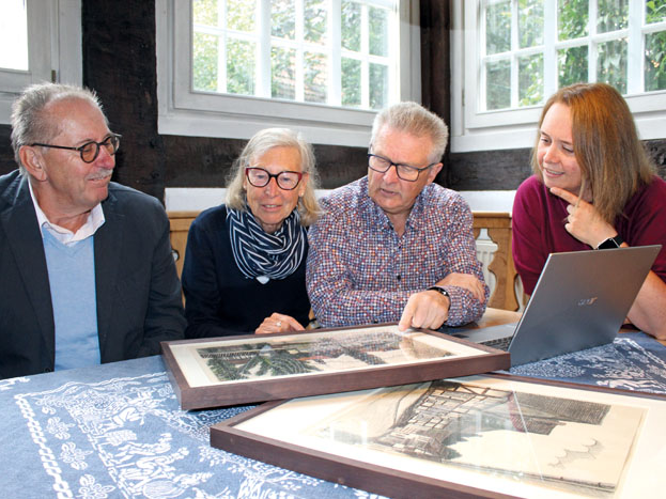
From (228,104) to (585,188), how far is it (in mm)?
1962

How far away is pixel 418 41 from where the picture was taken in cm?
399

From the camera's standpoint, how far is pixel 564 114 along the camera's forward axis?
1.73m

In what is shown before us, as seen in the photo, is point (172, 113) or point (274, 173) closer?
point (274, 173)

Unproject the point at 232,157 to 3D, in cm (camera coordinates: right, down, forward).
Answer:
(-54, -50, 308)

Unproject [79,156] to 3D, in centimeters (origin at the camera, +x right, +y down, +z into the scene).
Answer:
(-72, -26, 162)

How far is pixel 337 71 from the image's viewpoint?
3.62m

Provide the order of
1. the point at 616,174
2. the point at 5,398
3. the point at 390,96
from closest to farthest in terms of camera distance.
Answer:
the point at 5,398
the point at 616,174
the point at 390,96

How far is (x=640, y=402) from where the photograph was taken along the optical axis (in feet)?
2.63

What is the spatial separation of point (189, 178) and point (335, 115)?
1.05m

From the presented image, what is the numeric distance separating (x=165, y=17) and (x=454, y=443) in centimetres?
275

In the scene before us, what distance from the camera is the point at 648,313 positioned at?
1442 millimetres

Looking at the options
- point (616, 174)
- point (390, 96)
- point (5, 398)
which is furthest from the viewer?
point (390, 96)

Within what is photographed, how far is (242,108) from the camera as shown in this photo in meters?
3.10

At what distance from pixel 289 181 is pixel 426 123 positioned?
469 millimetres

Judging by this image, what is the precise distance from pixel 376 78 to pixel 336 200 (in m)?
2.29

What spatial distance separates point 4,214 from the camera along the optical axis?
1538 mm

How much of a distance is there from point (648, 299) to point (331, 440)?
3.72 feet

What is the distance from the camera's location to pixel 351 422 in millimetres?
732

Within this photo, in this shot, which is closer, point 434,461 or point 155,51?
point 434,461

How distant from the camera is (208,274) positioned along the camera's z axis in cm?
188

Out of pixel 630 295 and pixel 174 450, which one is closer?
pixel 174 450

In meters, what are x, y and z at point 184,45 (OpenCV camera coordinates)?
(-0.76, -1.04, 2.90)
